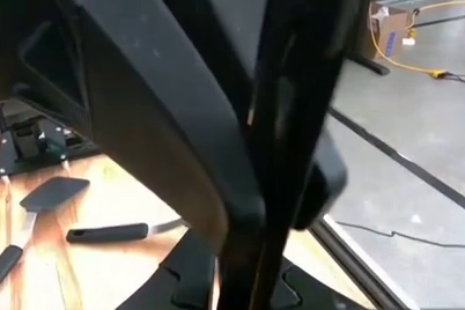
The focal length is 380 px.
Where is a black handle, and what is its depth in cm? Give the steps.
Position in the image: (131, 231)
Edges: (66, 238), (147, 231)
Span in the image = √((147 - 66)² + (238 - 231)²) = 81 px
Physical span ≈ 12.0 cm
Depth = focal length × physical span / span in the image = 380 × 12.0 / 81 = 56.3 cm
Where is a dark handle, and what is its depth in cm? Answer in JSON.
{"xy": [7, 259], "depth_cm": 51.1}
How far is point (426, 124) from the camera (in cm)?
246.6
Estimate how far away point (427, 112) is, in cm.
259.0
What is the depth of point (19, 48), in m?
0.084
